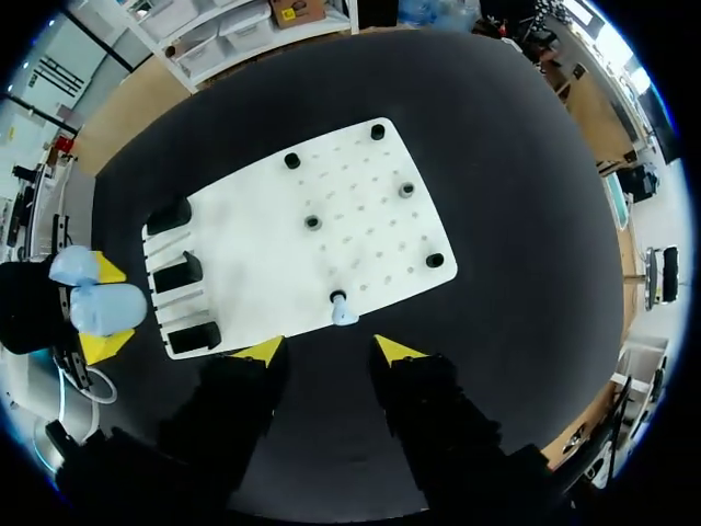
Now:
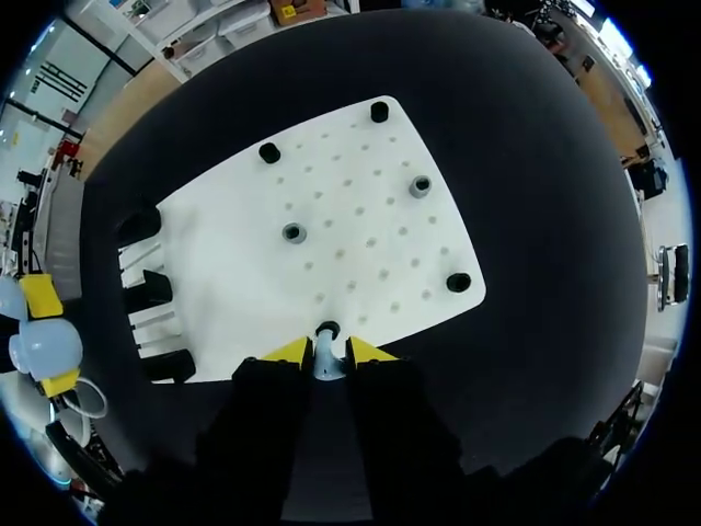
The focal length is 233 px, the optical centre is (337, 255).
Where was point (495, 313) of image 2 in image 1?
[466, 286]
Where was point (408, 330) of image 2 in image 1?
[398, 297]
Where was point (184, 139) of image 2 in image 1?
[208, 142]
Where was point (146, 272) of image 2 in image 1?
[186, 253]
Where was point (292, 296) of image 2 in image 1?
[310, 271]
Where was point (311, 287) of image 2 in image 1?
[325, 264]
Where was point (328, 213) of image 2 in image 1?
[338, 208]
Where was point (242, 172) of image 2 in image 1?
[268, 174]
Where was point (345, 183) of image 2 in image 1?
[351, 186]
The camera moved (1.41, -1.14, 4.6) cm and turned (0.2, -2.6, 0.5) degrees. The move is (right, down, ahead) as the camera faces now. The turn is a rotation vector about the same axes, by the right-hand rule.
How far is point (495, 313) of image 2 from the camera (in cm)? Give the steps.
In image 1: (466, 286)
Lens distortion: too large to triangulate
Estimated depth ≈ 12.5 cm
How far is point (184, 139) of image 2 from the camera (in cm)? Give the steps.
In image 1: (208, 142)
Lens distortion: too large to triangulate
Estimated depth ≈ 17.2 cm
